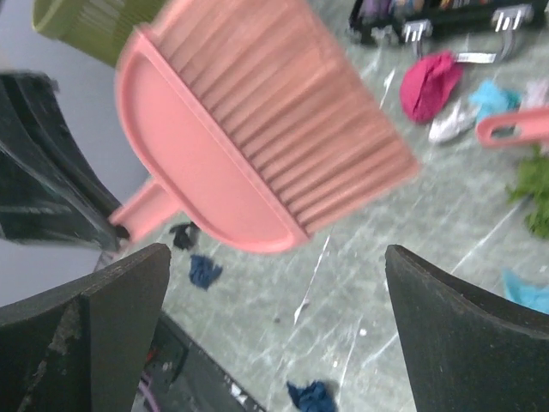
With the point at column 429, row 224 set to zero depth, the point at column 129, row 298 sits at -9.8 inches.
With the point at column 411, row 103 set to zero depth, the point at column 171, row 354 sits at 6.9 inches.
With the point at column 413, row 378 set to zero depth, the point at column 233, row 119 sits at 1.9 inches.
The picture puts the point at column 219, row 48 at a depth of 6.0 inches.
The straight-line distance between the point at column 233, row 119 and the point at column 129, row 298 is 3.4 inches.
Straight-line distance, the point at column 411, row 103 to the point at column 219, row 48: 11.4 inches.
